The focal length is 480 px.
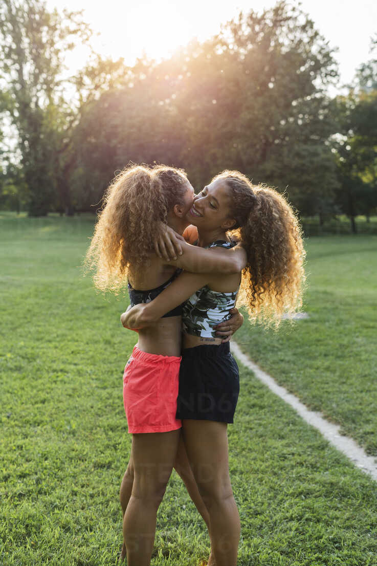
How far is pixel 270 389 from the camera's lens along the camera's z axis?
577 centimetres

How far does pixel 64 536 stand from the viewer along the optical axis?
9.81ft

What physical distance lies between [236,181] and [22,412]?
368 centimetres

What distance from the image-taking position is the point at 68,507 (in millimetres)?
3285

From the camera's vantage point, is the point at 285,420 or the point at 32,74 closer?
the point at 285,420

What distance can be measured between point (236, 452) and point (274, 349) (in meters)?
3.35

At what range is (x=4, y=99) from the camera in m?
38.9

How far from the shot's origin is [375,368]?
631cm

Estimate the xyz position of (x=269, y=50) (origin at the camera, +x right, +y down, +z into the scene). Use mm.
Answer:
(5381, -15349, 31562)

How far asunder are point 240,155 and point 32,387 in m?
28.0

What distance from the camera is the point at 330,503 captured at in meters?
3.41

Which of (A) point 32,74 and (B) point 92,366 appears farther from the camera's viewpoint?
(A) point 32,74

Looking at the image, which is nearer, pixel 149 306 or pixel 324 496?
pixel 149 306

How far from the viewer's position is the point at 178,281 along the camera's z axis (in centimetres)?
212

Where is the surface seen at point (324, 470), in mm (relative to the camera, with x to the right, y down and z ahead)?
(1106, 1525, 3891)

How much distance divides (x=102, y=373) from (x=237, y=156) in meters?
27.9

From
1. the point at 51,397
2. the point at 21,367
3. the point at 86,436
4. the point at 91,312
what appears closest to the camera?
the point at 86,436

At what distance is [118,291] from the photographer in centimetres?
304

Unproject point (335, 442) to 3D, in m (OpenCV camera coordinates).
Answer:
(1.35, 1.47, 4.39)

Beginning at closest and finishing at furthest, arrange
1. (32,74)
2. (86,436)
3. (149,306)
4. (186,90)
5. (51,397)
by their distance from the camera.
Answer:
(149,306)
(86,436)
(51,397)
(186,90)
(32,74)

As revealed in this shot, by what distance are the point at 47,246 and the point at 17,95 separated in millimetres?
21006

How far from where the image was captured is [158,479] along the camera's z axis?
2174 millimetres

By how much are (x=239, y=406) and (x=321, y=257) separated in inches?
685
